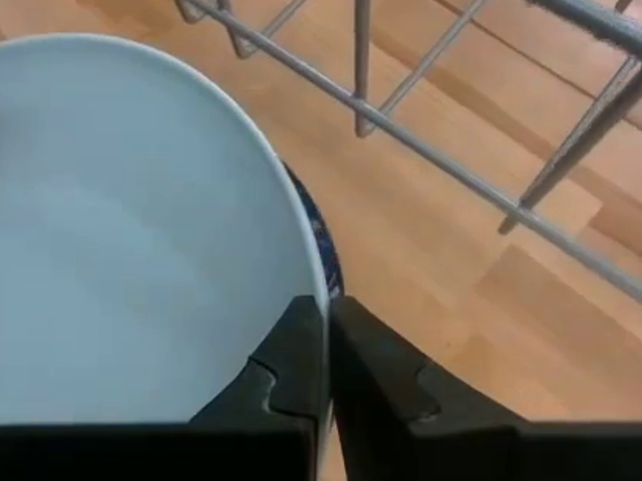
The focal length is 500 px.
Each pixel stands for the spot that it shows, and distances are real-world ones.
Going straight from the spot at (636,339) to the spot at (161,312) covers 19.8 centimetres.
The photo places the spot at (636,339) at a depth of 22.2 centimetres.
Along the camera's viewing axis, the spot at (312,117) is 26.2 centimetres out.
